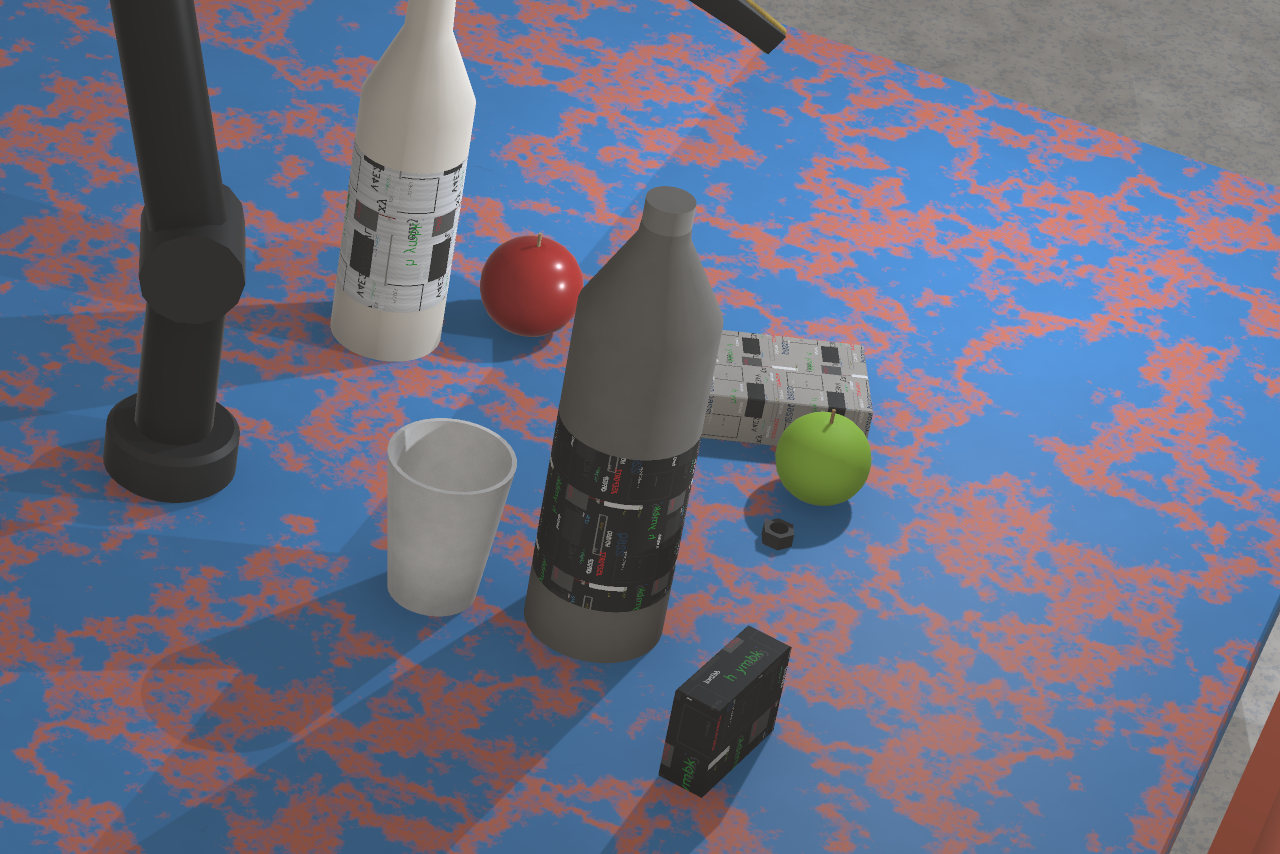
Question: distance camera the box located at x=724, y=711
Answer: Roughly 2.36 meters from the viewpoint.

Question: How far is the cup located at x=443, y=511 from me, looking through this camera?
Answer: Roughly 2.44 meters.

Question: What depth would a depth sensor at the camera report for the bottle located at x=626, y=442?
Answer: Roughly 2.39 meters from the viewpoint.

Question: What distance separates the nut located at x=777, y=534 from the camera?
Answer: 2.61 meters from the camera.

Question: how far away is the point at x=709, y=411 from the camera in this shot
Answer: The point at x=709, y=411 sits about 2.69 meters away.

